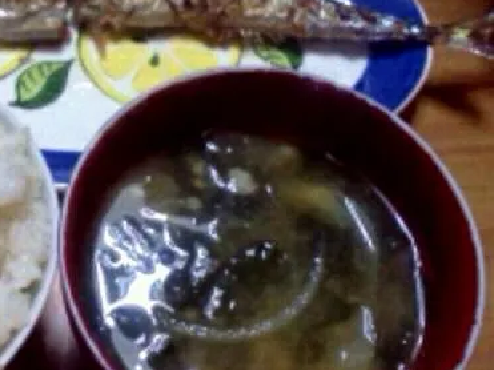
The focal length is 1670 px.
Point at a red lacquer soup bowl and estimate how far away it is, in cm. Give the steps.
Pixel: (332, 137)
Edges: (100, 133), (480, 313)
Apparent size = √((480 - 100)² + (313 - 133)²) = 420 px
Actual size ≈ 11.5 cm
Distance = focal length · actual size / apparent size = 1670 · 11.5 / 420 = 45.7 cm
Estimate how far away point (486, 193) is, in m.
0.527
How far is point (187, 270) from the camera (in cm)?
45.9
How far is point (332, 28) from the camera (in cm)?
55.3
